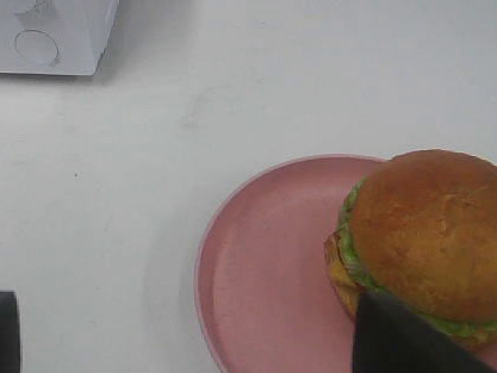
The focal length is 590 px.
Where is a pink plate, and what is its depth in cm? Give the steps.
Pixel: (277, 325)
Opposite edges: (196, 307), (342, 309)
Span in the image = sqrt((342 - 196)^2 + (309 - 307)^2) = 146 px
True span: about 9.4 cm
Distance from the camera = focal length * true span / span in the image = 590 * 9.4 / 146 = 38.0 cm
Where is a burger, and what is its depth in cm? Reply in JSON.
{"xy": [441, 230], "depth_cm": 29.1}
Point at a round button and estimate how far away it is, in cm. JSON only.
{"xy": [36, 45], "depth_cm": 50.2}
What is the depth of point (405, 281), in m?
0.297
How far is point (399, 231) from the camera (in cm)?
29.9
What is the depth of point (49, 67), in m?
0.519
